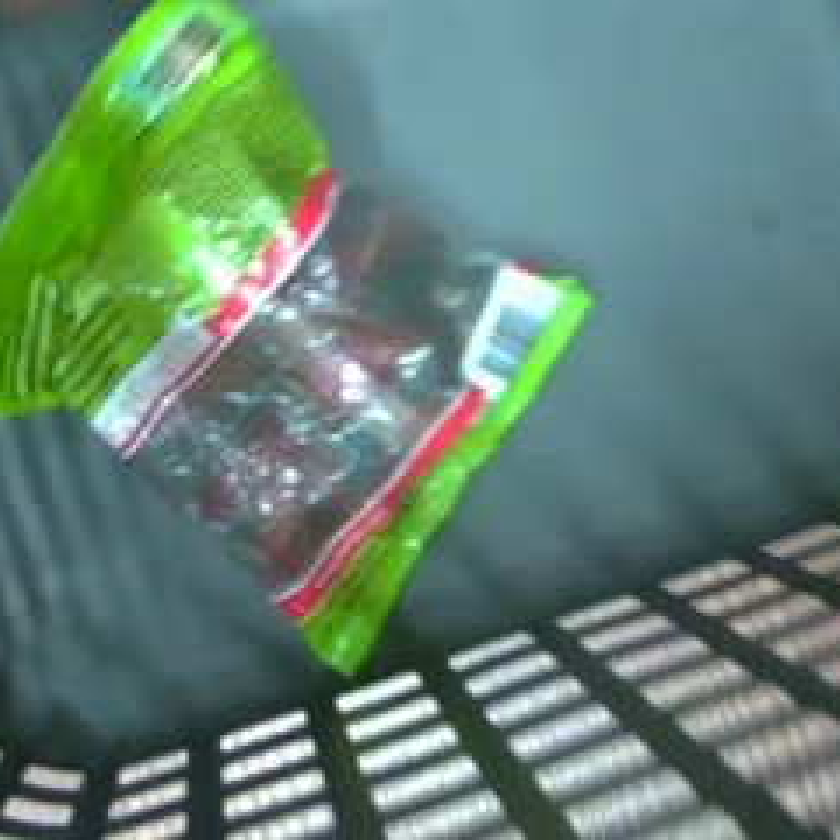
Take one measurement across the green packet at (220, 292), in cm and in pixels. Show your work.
Actual span ~ 15.4 cm
Opposite edges: (39, 163), (472, 472)
Apparent span = sqrt((472 - 39)**2 + (472 - 163)**2) = 532 px
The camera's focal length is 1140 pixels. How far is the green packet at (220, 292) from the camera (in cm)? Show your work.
Distance = focal length * actual span / apparent span = 1140 * 15.4 / 532 = 33.0 cm
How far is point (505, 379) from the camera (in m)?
0.352
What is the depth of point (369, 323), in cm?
32.9
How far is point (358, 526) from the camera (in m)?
0.337
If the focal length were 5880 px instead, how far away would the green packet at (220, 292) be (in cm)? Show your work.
Distance = focal length * actual span / apparent span = 5880 * 15.4 / 532 = 170.2 cm
